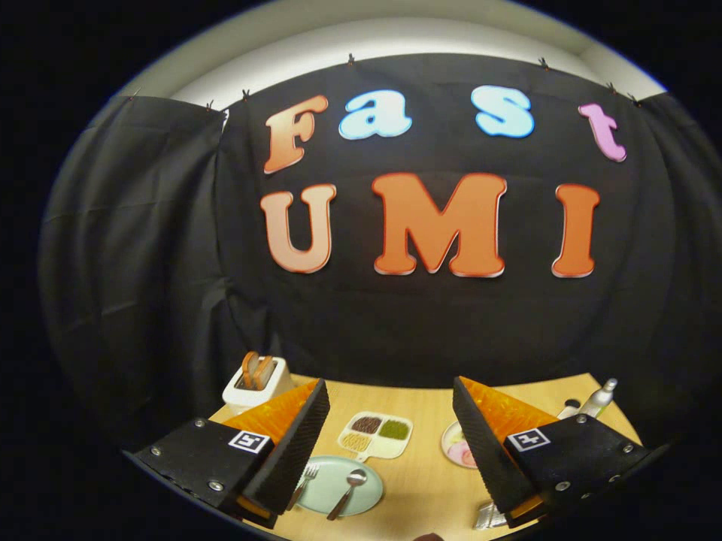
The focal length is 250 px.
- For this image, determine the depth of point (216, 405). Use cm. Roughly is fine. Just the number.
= 85
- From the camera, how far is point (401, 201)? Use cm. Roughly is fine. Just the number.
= 64
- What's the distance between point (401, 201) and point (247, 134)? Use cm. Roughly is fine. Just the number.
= 74
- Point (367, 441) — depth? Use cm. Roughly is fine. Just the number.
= 44
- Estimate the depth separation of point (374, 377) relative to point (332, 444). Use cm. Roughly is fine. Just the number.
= 38
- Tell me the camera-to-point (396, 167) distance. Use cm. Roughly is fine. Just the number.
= 63
